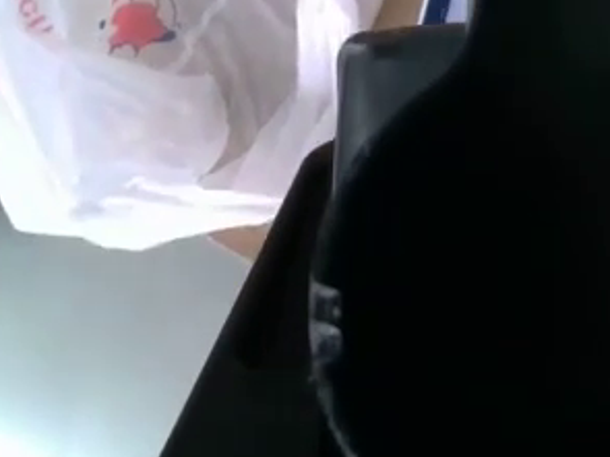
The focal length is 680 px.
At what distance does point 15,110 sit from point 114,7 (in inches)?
4.90

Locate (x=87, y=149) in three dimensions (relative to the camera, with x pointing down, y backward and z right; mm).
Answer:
(-47, -420, -127)

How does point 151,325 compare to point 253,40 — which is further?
point 151,325

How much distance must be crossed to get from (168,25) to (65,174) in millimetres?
150

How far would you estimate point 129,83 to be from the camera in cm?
45.2

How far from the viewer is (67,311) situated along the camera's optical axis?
1.772 meters

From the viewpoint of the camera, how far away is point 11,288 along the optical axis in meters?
1.927

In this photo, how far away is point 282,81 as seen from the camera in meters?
0.441

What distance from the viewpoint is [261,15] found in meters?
0.456

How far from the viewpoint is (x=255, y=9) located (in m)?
0.460

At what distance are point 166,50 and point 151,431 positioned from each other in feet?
3.891

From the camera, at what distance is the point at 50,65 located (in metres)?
0.424

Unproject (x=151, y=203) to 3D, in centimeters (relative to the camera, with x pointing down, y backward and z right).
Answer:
(-1.4, -38.3, -8.2)

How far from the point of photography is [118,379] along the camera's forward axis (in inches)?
63.62

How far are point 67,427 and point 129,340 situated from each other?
266mm

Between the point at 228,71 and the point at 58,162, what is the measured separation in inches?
4.95

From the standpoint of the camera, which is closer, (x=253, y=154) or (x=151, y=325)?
(x=253, y=154)

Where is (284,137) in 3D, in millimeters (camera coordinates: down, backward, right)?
(-57, -426, -12)

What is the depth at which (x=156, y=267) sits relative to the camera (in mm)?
1620

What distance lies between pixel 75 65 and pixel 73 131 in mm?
47
